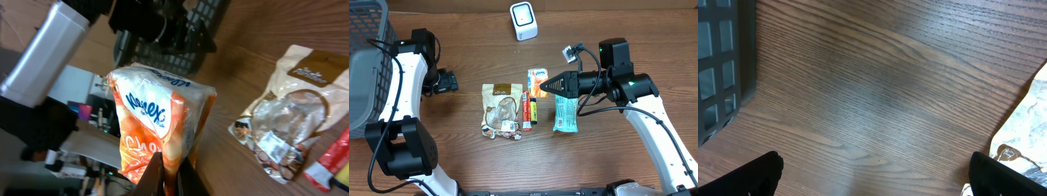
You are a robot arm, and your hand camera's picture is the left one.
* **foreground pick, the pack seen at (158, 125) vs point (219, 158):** the pack seen at (158, 125)
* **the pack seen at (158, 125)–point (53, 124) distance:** 0.31 m
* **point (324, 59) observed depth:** 0.30 m
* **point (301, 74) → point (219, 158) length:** 0.27 m
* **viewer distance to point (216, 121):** 0.50 m
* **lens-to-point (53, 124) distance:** 0.32 m
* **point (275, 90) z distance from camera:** 0.35 m
